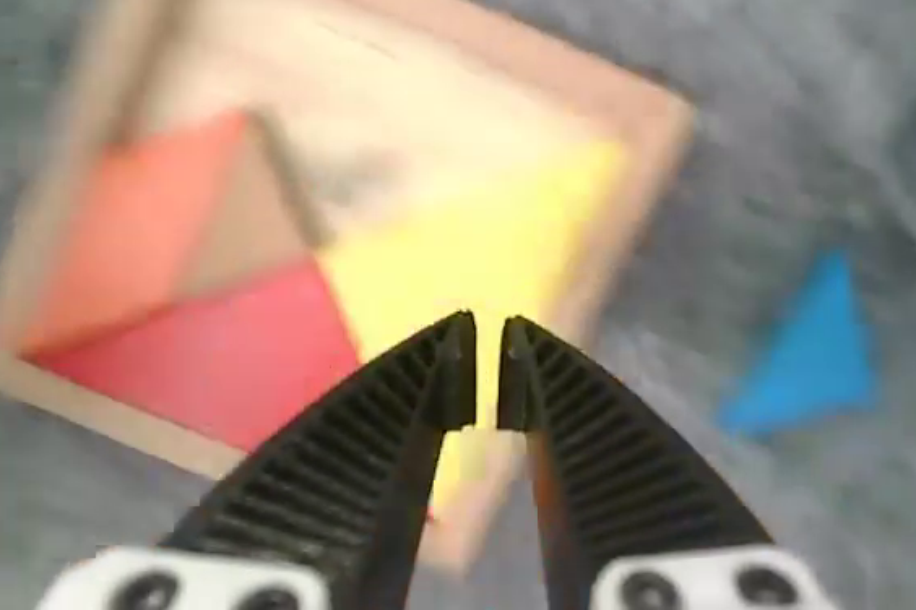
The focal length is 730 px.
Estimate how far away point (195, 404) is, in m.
0.164
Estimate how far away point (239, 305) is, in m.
0.160
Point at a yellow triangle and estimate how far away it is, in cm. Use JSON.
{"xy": [491, 252], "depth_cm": 15.9}
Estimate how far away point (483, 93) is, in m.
0.160
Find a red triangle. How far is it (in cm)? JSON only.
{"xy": [228, 365], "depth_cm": 16.2}
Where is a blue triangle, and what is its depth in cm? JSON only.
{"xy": [812, 373], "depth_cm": 16.3}
